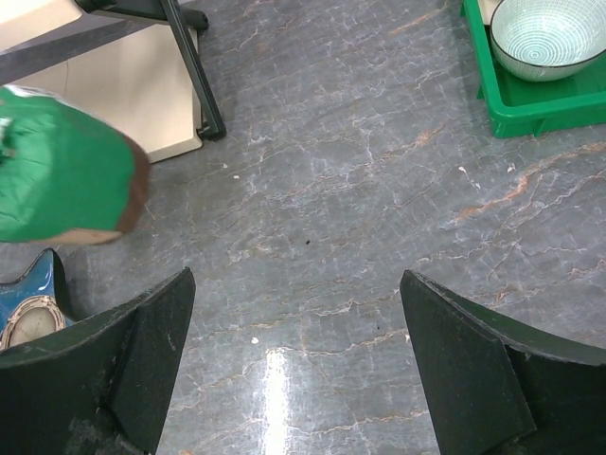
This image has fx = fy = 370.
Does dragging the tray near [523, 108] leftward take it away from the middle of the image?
no
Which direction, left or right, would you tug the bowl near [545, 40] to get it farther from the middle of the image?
right
